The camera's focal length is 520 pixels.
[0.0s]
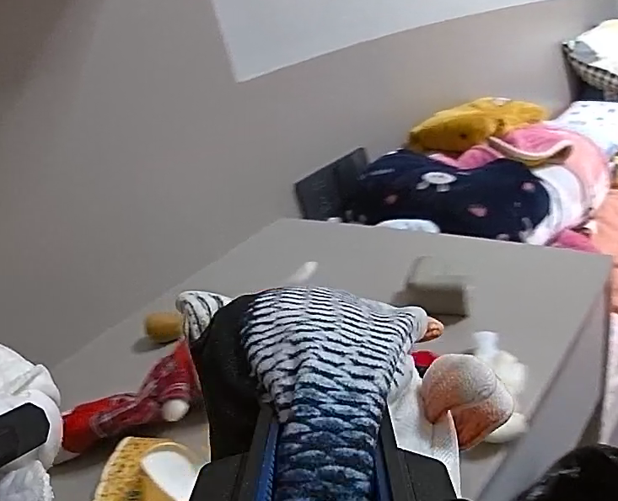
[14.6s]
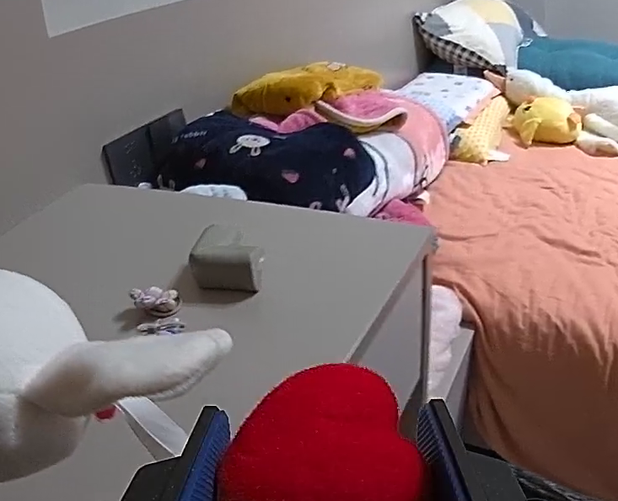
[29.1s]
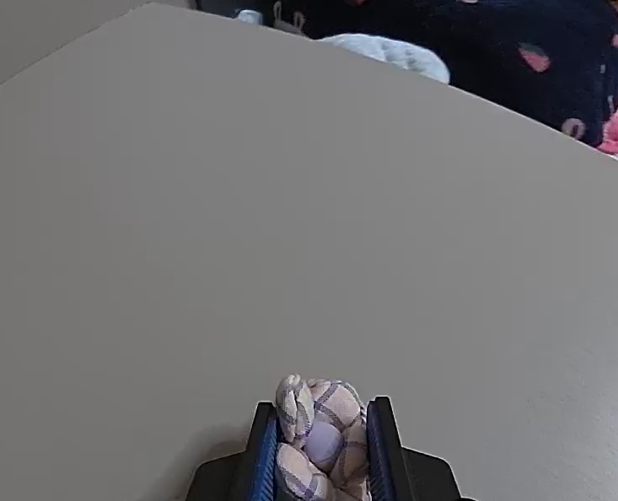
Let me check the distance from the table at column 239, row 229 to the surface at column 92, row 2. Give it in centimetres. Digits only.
28.0
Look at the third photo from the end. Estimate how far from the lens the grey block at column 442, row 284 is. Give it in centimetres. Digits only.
44.7
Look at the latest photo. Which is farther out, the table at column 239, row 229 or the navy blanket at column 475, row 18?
navy blanket
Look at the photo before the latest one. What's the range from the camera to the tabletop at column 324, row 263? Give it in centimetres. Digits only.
44.0
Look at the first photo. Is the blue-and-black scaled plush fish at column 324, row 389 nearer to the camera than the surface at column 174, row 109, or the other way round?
blue-and-black scaled plush fish at column 324, row 389
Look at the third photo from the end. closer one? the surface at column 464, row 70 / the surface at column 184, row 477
surface at column 184, row 477
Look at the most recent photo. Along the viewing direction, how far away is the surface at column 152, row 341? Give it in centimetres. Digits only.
16.4
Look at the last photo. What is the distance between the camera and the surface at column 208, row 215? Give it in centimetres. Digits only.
20.2
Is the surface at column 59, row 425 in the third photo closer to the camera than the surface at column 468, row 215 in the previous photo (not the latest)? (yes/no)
Yes
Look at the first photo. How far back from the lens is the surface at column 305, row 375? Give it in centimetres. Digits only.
10.5
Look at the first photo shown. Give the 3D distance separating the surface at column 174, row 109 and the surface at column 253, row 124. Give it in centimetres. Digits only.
13.4
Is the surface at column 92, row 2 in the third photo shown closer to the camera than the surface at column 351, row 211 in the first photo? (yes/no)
Yes
